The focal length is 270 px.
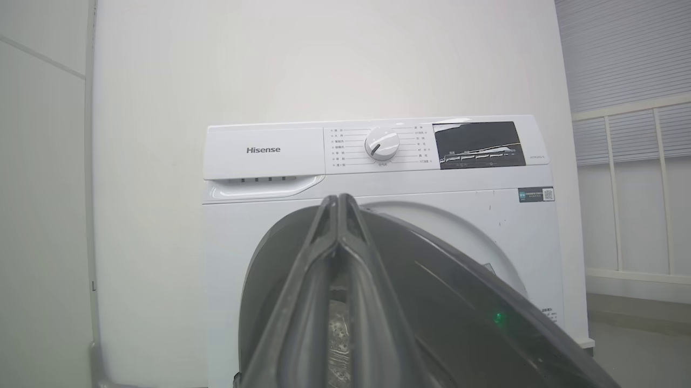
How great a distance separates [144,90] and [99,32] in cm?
30.8

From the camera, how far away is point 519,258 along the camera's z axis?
447 mm

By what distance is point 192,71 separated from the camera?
100.6cm

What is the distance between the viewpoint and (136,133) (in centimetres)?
99.5

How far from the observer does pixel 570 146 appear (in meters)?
1.082

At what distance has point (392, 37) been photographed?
3.428 ft

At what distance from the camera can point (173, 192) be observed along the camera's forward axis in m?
1.000

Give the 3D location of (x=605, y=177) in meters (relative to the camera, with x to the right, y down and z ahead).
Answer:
(1.504, -0.060, 1.460)

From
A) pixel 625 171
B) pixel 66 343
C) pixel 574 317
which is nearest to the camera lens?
pixel 66 343

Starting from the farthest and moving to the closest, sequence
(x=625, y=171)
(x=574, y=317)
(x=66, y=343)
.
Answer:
1. (x=625, y=171)
2. (x=574, y=317)
3. (x=66, y=343)

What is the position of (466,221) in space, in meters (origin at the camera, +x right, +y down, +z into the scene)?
(0.208, 0.057, 0.448)

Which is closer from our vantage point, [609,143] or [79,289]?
[79,289]

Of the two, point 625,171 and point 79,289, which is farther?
point 625,171

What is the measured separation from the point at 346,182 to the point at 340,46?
0.805 meters

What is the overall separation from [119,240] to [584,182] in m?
2.330

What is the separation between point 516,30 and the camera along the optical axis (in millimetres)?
1075

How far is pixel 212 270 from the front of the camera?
42.8 centimetres

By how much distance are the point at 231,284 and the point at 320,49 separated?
92.6cm

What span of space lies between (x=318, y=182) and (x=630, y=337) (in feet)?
5.481

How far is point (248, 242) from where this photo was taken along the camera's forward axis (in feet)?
1.423

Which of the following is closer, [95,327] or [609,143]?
[95,327]

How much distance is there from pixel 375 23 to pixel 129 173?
1113 mm

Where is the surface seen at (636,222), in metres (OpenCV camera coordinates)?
(1.610, 0.189, 1.372)
